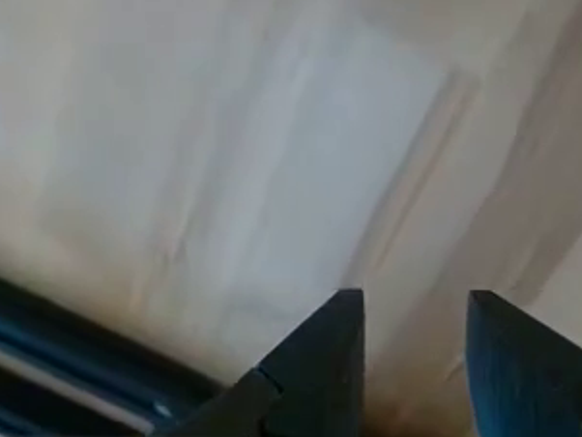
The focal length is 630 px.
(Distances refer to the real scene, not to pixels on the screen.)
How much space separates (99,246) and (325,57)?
0.129m

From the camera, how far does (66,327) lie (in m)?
0.291

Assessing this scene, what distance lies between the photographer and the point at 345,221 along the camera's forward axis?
0.233 metres

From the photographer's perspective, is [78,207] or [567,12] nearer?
[567,12]

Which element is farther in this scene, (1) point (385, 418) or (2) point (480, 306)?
(1) point (385, 418)

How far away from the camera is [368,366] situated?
0.262m

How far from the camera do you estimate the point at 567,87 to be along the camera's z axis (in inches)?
7.40

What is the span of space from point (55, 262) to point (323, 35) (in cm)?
15.8

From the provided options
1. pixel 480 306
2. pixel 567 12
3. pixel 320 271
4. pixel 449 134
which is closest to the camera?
pixel 480 306

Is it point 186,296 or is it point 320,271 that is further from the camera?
point 186,296

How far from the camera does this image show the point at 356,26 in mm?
199

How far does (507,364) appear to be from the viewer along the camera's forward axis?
8.0 cm

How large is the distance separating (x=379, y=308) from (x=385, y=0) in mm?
117

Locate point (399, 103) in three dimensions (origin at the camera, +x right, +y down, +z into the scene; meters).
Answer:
(0.036, -0.038, 0.206)

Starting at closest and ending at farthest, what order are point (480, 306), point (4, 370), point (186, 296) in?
point (480, 306)
point (186, 296)
point (4, 370)

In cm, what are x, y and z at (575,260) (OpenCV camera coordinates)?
(10.1, 1.5, 21.3)

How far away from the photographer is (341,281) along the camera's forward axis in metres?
0.246

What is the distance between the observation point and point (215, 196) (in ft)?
0.801

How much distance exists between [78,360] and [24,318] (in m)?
0.030

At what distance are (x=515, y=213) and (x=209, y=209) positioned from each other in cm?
11.5

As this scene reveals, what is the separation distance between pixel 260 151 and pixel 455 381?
0.123 metres

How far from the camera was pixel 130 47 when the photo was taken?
226 mm

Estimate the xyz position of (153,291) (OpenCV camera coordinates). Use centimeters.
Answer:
(-5.7, 3.1, 27.5)
